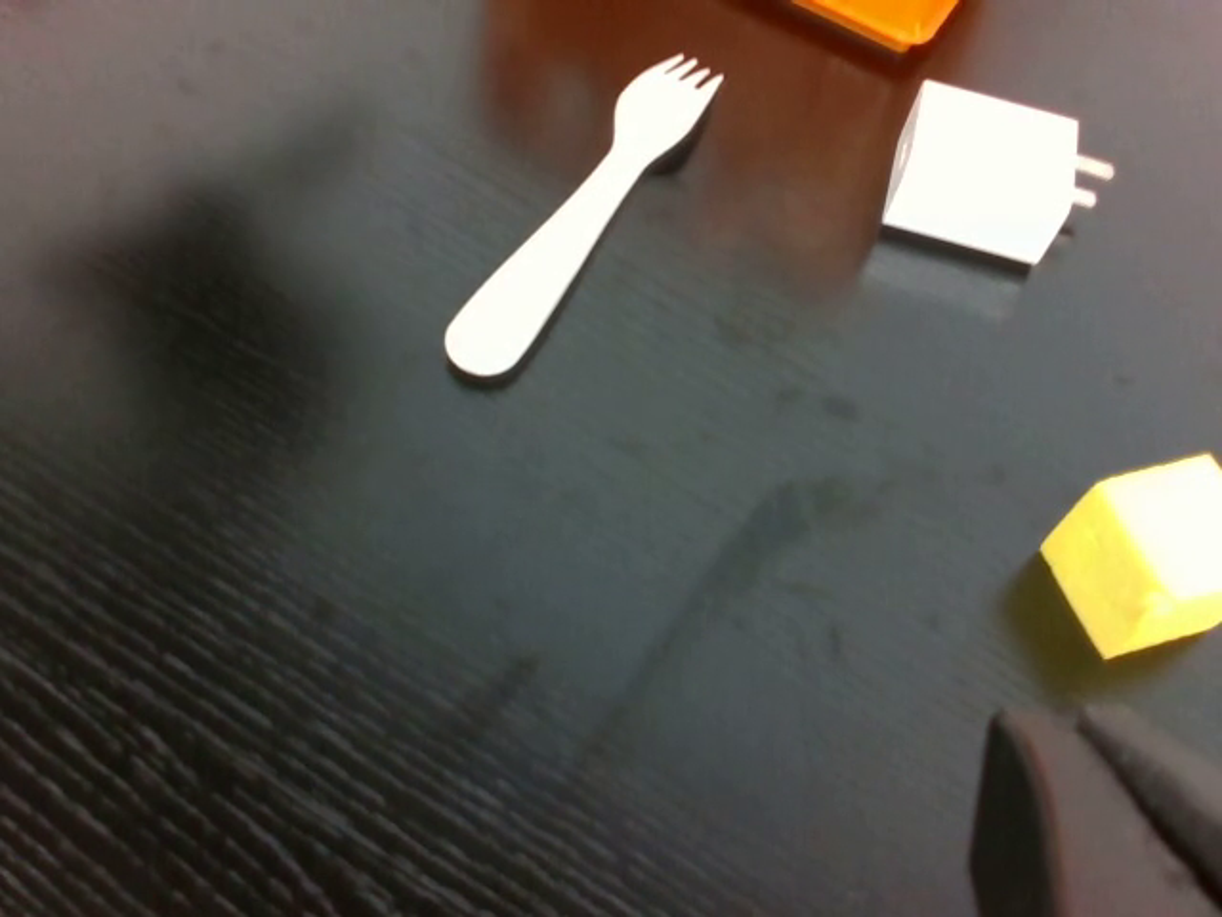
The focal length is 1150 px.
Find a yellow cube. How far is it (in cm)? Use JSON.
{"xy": [1144, 554], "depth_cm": 29.0}
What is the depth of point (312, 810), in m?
0.266
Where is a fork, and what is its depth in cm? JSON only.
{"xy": [575, 230], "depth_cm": 36.8}
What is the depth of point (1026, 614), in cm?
31.8
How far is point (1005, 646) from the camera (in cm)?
31.2
